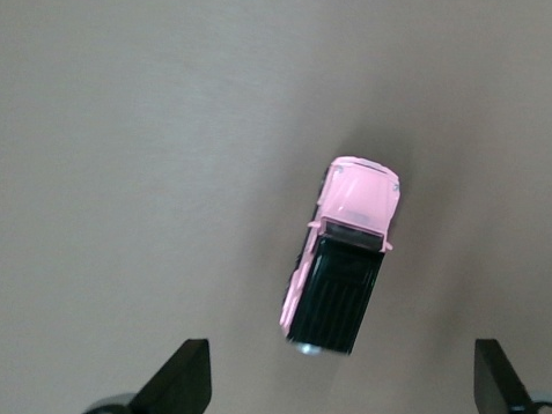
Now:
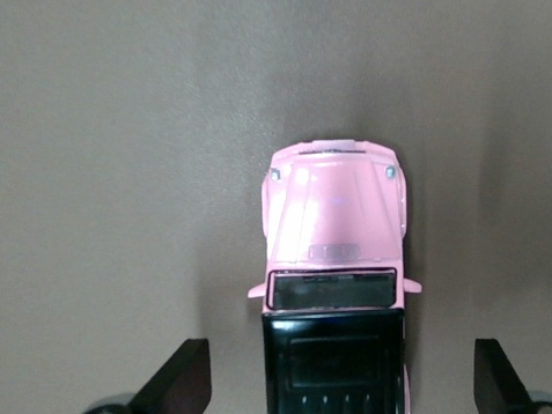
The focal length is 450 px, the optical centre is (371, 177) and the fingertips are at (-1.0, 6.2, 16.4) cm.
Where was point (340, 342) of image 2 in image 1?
[351, 258]
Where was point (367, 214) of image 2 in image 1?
[377, 204]
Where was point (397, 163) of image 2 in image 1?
[399, 184]
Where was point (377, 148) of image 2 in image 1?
[391, 173]
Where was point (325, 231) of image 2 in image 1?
[355, 205]
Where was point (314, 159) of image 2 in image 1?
[359, 167]
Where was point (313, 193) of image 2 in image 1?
[354, 184]
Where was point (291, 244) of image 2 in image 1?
[336, 206]
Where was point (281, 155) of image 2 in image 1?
[343, 159]
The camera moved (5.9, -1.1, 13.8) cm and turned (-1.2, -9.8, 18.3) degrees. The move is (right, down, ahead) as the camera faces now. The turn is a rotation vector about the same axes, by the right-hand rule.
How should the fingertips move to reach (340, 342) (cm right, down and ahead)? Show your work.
Match in image 1: (351, 258)
Lens distortion: small
Without the rotation = (351, 258) rotated by (1.2, 9.8, -18.3) degrees = (452, 239)
Shift in x = 452 - 340 = 112 px
Pixels from centre = 452 - 371 = 81 px
Depth = (focal length * move right - pixels from centre * move ahead) / shift = (450 * 5.9 - 81 * 13.8) / 112 = (2655 - 1117.8) / 112 = 1537.2 / 112 = 13.7 cm
Right of the camera = (x - centre x) * depth / focal length = (340 - 371) * 13.7 / 450 = -0.9 cm
Down from the camera = (y - centre y) * depth / focal length = (342 - 177) * 13.7 / 450 = 5.0 cm
Offset = (right, down, depth) - fingertips = (-0.9, 5.0, 13.7) - (-1.0, 6.2, 16.4) = (0.1, -1.2, -2.7) cm
Would closing now pinch that exact spot? maybe
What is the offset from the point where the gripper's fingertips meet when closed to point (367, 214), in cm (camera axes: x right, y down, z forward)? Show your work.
Match in image 1: (377, 204)
Lens distortion: small
Without the rotation = (377, 204) rotated by (1.2, 9.8, -18.3) degrees = (460, 179)
Shift in x = 460 - 367 = 93 px
Pixels from centre = 460 - 371 = 89 px
Depth = (focal length * move right - pixels from centre * move ahead) / shift = (450 * 5.9 - 89 * 13.8) / 93 = (2655 - 1228.2) / 93 = 1426.8 / 93 = 15.3 cm
Right of the camera = (x - centre x) * depth / focal length = (367 - 371) * 15.3 / 450 = -0.1 cm
Down from the camera = (y - centre y) * depth / focal length = (214 - 177) * 15.3 / 450 = 1.3 cm
Offset = (right, down, depth) - fingertips = (-0.1, 1.3, 15.3) - (-1.0, 6.2, 16.4) = (0.9, -4.9, -1.1) cm
Would closing now pinch that exact spot? no
